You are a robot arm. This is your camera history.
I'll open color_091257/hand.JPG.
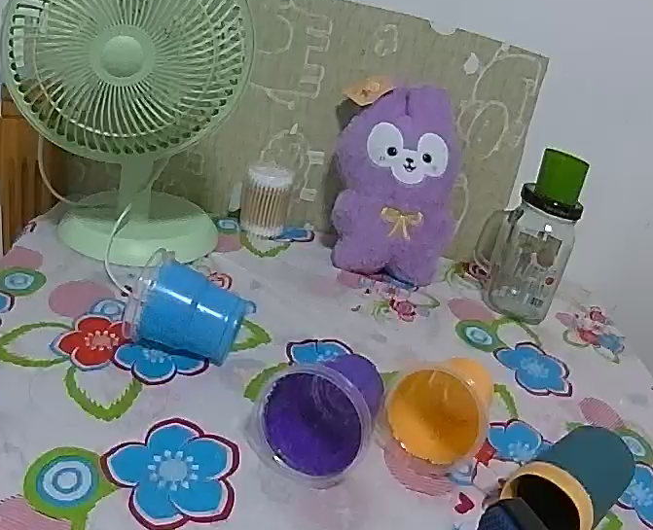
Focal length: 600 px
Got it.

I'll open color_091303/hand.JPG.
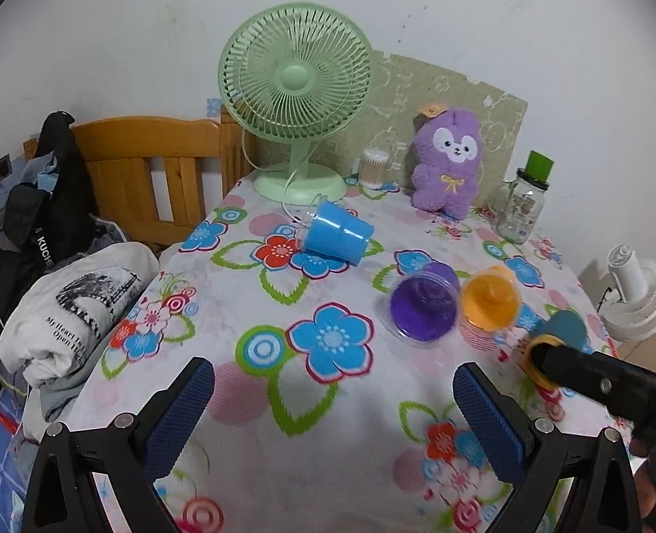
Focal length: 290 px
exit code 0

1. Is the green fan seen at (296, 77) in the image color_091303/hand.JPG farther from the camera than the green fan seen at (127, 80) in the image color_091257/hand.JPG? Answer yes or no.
No
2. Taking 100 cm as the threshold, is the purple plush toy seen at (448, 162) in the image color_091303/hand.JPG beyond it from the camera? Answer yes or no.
No
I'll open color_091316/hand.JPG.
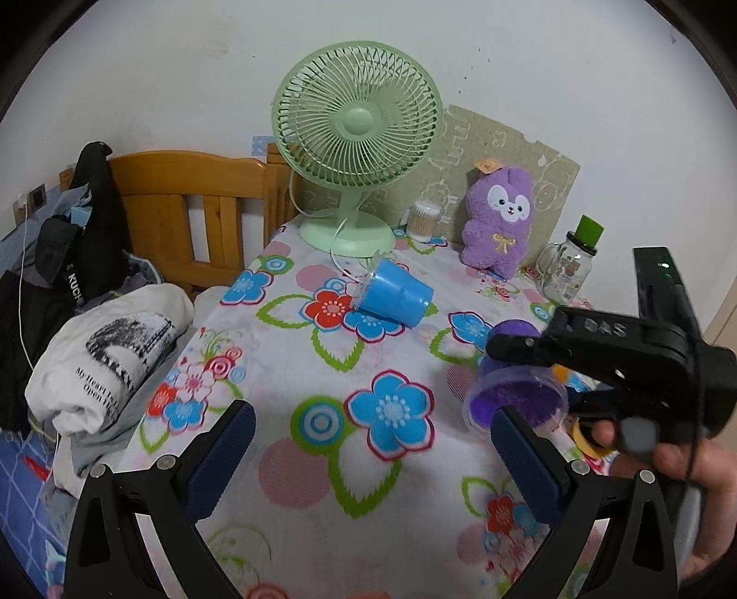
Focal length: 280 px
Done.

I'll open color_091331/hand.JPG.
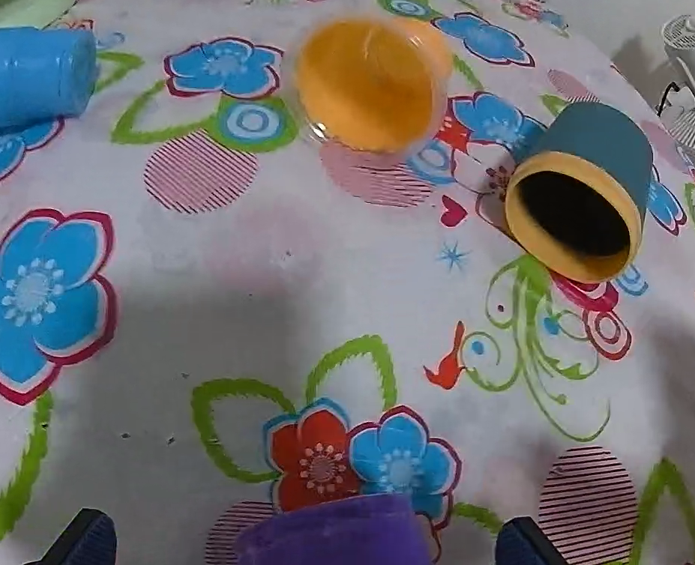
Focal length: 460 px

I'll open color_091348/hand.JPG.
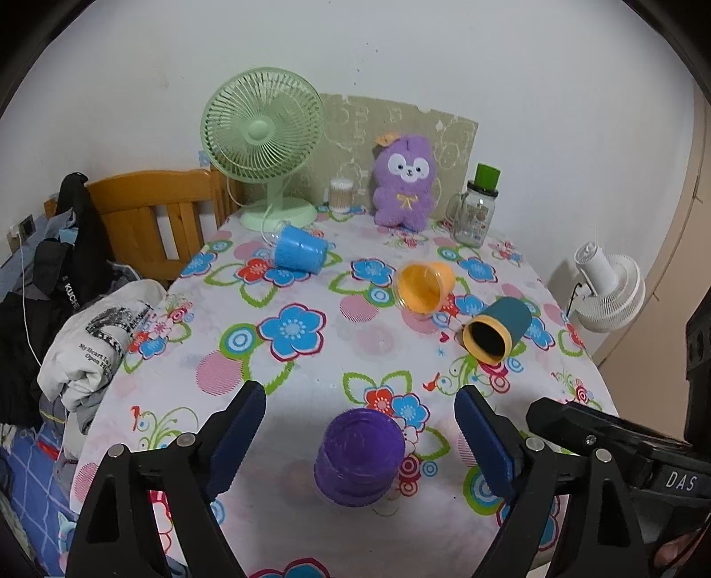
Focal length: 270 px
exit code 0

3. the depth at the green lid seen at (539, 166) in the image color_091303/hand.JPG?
39.8 cm
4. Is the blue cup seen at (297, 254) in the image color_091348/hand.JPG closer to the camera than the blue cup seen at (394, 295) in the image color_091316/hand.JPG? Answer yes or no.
No
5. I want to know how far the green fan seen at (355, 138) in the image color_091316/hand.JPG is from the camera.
28.8 cm
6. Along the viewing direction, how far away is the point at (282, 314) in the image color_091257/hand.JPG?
54.8 cm
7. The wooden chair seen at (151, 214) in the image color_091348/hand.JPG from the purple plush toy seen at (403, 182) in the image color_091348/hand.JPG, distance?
71.0 cm
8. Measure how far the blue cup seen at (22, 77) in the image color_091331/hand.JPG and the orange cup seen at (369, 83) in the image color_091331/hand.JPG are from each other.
18.1 cm
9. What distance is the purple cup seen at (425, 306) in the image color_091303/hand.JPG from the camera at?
28.1 cm
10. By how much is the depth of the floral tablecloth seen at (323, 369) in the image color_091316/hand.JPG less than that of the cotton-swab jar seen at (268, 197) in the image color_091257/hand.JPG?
40.9 cm
